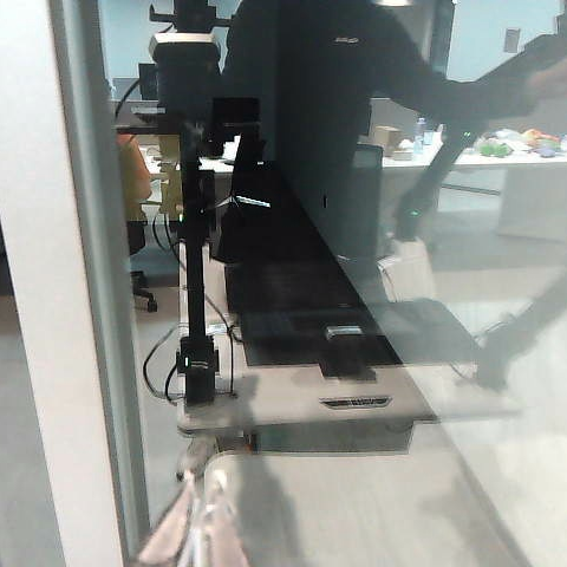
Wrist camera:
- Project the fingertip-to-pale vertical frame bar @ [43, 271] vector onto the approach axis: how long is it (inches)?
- roughly 7.0 in
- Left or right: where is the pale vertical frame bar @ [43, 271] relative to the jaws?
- left
